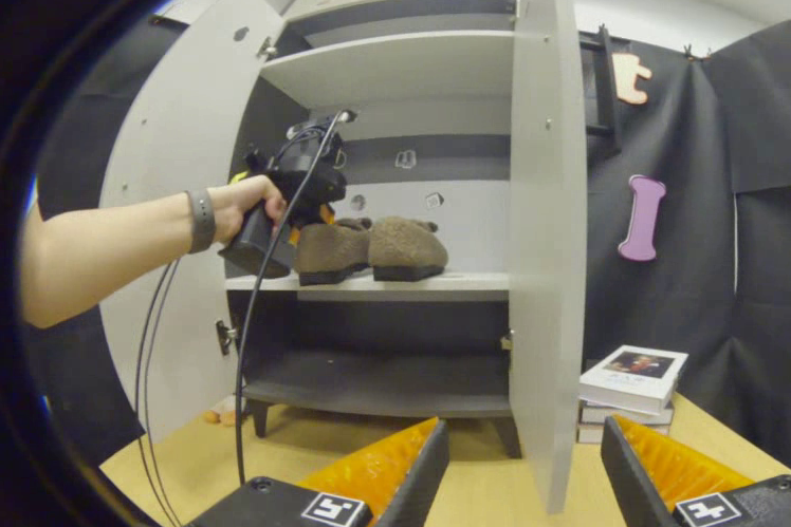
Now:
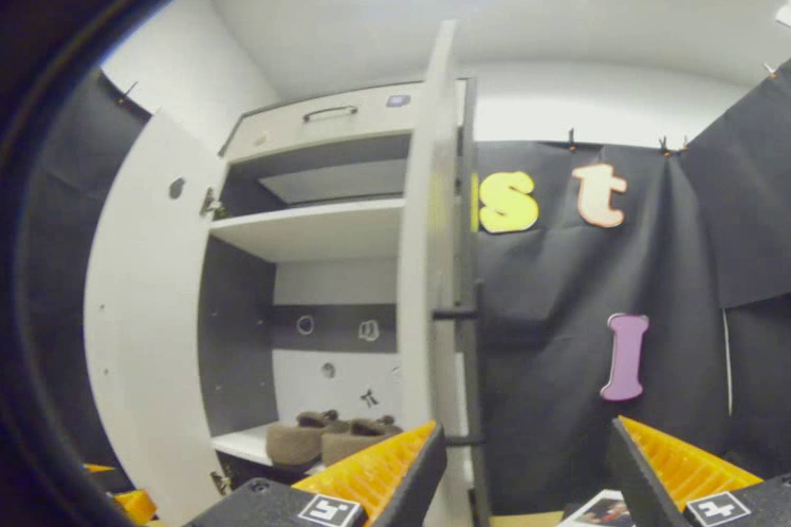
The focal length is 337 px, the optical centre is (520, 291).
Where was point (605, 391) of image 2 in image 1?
[622, 247]
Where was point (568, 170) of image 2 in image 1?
[598, 55]
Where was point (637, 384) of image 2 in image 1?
[651, 248]
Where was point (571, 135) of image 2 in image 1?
[601, 29]
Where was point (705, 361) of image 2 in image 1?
[714, 238]
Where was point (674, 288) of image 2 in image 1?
[690, 166]
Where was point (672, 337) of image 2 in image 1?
[685, 209]
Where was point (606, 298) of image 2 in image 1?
[628, 164]
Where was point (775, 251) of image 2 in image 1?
[786, 149]
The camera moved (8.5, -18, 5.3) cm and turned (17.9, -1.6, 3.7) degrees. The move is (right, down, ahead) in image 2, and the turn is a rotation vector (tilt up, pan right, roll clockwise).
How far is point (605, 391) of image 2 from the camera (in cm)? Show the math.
In image 1: (622, 247)
Lens distortion: too large to triangulate
Estimated depth ≈ 90.3 cm
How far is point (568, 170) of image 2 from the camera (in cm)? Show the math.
In image 1: (598, 55)
Lens distortion: too large to triangulate
Estimated depth ≈ 108.5 cm
